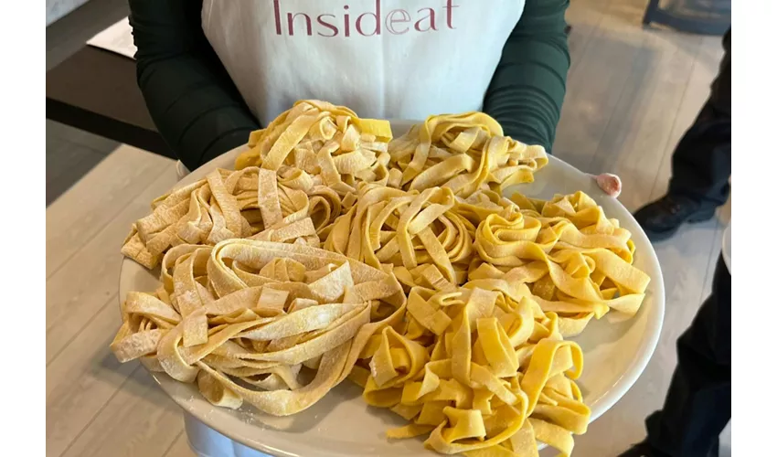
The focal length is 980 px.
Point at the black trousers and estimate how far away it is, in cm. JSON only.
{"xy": [707, 144], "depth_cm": 272.7}
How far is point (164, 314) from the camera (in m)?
1.48
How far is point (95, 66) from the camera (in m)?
2.31
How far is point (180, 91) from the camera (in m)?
1.81
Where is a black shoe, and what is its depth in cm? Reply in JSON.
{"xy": [671, 216], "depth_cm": 285.1}
